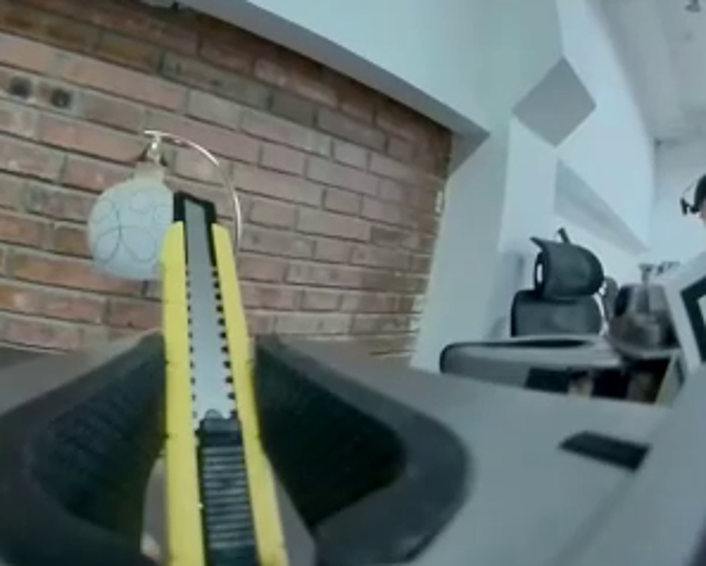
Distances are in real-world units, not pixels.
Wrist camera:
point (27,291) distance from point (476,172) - 113.6 centimeters
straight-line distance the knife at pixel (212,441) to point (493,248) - 102.8 centimeters
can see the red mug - no
